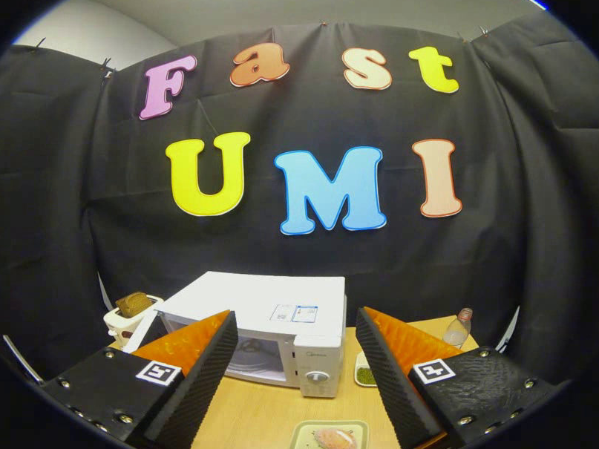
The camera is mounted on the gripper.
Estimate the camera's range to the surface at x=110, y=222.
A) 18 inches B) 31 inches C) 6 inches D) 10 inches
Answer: B) 31 inches
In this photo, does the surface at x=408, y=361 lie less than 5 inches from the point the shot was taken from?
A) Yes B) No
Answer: A) Yes
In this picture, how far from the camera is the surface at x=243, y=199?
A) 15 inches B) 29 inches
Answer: B) 29 inches
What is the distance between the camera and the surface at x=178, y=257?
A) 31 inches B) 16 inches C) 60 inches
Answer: A) 31 inches
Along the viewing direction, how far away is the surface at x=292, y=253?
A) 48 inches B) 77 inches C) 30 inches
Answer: C) 30 inches
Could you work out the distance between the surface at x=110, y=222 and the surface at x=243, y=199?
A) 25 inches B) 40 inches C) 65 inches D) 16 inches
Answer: A) 25 inches
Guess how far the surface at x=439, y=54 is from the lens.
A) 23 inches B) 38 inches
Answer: A) 23 inches
